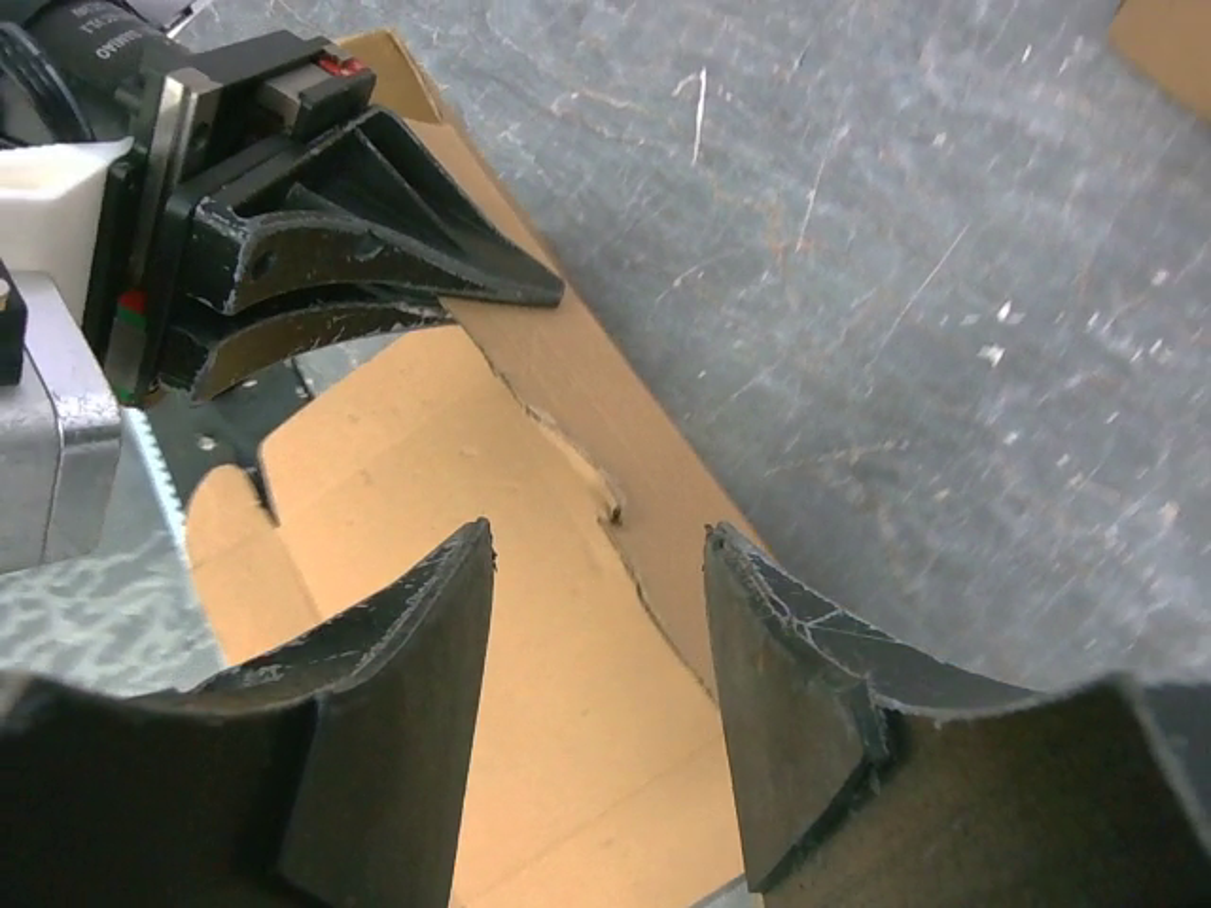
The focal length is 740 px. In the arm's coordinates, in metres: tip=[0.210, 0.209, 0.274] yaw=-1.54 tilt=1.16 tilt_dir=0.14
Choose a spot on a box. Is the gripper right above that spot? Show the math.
Box: pixel (1162, 36)
Where the gripper would land: (639, 564)
Offset right in the picture ≈ 0.245 m
Offset up in the picture ≈ 0.284 m
Picture right, in the arm's axes = (cos(yaw), sin(yaw)) = (cos(-1.54), sin(-1.54)) = (0.031, -1.000)
Picture up, in the arm's axes = (-sin(yaw), cos(yaw)) = (1.000, 0.031)
Move = offset right × picture right + offset up × picture up = 0.245 × (0.031, -1.000) + 0.284 × (1.000, 0.031) = (0.292, -0.236) m
Goal = tip + move = (0.210, 0.209) + (0.292, -0.236) = (0.502, -0.027) m
Distance to move = √(0.292² + (-0.236)²) = 0.375 m
Lined up (within 0.02 m)? 0.375 ≥ 0.02, so no
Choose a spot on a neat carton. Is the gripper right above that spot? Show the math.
Neat carton: pixel (612, 821)
Where the gripper would land: (639, 564)
Offset right in the picture ≈ -0.059 m
Offset up in the picture ≈ -0.107 m
Picture right, in the arm's axes = (cos(yaw), sin(yaw)) = (cos(-1.54), sin(-1.54)) = (0.031, -1.000)
Picture up, in the arm's axes = (-sin(yaw), cos(yaw)) = (1.000, 0.031)
Move = offset right × picture right + offset up × picture up = -0.059 × (0.031, -1.000) + (-0.107) × (1.000, 0.031) = (-0.109, 0.056) m
Goal = tip + move = (0.210, 0.209) + (-0.109, 0.056) = (0.101, 0.265) m
Distance to move = √((-0.109)² + 0.056²) = 0.123 m
Lined up (within 0.02 m)? 0.123 ≥ 0.02, so no
